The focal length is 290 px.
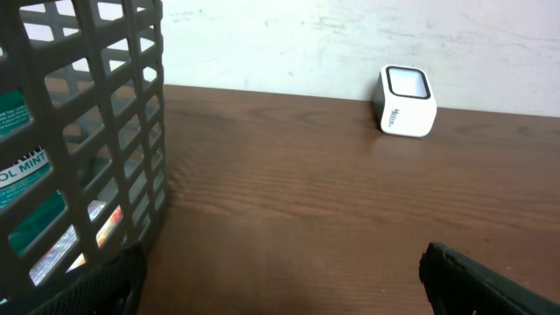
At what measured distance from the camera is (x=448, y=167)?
0.427 meters

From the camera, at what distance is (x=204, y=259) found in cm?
26.4

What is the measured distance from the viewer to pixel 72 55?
0.393ft

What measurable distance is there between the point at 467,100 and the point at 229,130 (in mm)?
515

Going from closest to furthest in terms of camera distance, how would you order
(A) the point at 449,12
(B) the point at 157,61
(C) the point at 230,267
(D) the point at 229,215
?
(B) the point at 157,61 → (C) the point at 230,267 → (D) the point at 229,215 → (A) the point at 449,12

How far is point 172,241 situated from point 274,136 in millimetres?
233

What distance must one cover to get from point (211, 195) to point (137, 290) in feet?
0.781

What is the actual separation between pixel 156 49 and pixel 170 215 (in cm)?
17.5

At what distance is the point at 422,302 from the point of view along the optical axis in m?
0.249

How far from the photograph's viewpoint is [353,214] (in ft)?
1.076

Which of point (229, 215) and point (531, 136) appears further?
point (531, 136)

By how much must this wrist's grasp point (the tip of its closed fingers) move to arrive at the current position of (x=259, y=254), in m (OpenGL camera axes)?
(-0.021, -0.059, -0.178)

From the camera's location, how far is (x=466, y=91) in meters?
0.597

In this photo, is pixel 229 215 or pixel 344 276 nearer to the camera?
pixel 344 276

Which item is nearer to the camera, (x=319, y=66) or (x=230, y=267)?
(x=230, y=267)

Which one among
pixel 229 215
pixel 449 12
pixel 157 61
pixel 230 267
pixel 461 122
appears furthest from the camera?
pixel 461 122

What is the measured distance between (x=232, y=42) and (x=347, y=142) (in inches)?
11.53

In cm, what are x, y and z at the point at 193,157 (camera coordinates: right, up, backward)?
(-12.0, 0.0, -38.8)

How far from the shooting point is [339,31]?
1.740ft

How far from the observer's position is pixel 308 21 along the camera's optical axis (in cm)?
52.1

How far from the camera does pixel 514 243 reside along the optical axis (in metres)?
0.315

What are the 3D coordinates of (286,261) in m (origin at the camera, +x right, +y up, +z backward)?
(0.004, -0.098, -0.270)

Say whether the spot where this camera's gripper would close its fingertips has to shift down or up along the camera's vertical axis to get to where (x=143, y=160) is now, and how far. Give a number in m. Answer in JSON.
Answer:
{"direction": "up", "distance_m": 0.032}

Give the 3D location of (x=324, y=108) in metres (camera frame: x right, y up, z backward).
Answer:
(0.082, 0.095, -0.554)

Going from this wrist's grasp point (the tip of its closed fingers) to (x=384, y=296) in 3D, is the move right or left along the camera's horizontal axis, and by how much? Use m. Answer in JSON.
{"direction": "right", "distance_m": 0.092}

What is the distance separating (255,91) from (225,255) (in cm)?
39.9

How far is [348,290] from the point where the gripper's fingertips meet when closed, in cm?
18.8
